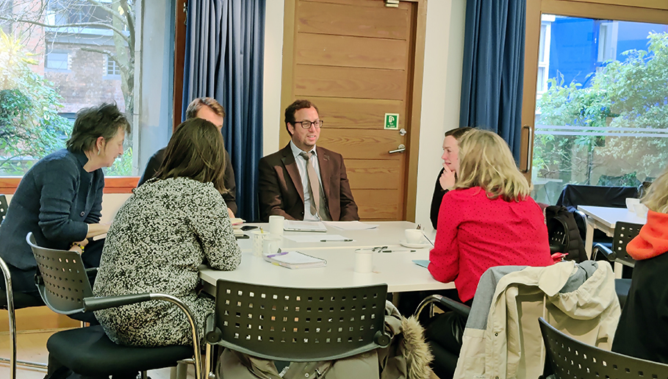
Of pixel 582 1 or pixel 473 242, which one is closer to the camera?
pixel 473 242

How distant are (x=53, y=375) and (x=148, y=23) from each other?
277 centimetres

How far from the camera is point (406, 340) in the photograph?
1.90 metres

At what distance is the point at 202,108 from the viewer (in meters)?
3.74

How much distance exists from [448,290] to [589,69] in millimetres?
3535

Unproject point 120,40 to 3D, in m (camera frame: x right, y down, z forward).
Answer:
(-1.45, -1.02, 4.17)

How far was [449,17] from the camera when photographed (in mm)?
4861

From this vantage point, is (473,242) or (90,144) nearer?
(473,242)

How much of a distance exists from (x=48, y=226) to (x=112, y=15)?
2.03 meters

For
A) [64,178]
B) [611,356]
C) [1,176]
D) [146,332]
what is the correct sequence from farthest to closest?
1. [1,176]
2. [64,178]
3. [146,332]
4. [611,356]

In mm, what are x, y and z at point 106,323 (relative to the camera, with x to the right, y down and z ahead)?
(-759, 447, 2038)

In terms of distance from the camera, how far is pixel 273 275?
6.98ft

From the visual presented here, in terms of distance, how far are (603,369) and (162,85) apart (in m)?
3.67

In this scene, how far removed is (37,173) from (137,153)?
1.65 meters

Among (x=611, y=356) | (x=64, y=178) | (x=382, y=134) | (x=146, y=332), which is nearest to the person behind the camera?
(x=611, y=356)

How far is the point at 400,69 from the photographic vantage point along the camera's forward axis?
188 inches

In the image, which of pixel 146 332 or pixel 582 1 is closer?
pixel 146 332

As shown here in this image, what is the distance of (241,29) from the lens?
4.23m

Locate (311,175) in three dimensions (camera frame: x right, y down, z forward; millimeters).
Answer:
(-147, -88, 3947)

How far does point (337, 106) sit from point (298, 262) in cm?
257

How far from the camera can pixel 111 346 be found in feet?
6.60

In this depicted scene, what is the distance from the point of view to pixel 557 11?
509cm

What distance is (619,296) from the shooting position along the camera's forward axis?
8.84 feet
